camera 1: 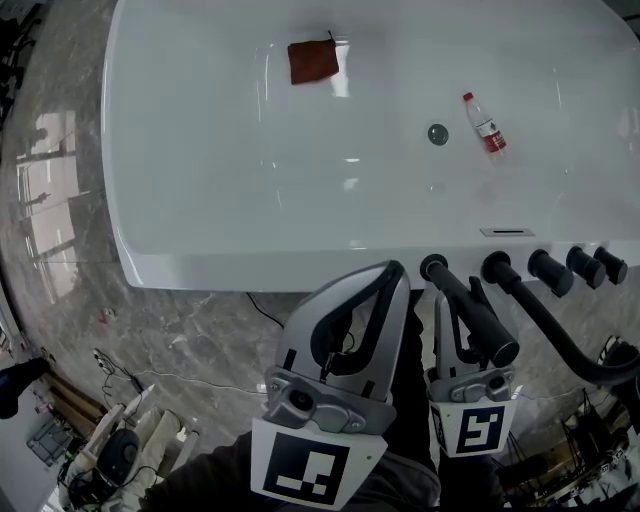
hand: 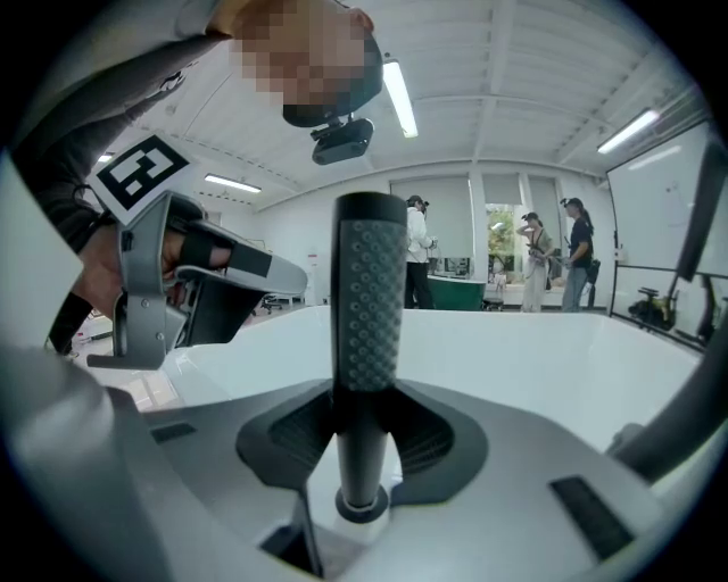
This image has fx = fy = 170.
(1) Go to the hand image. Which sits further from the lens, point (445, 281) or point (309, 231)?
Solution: Point (309, 231).
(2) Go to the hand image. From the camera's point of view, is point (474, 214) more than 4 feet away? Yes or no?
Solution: Yes.
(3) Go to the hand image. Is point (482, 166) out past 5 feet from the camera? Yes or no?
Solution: Yes.
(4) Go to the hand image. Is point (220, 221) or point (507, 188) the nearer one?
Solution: Point (507, 188).
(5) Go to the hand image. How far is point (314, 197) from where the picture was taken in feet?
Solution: 11.5 feet.
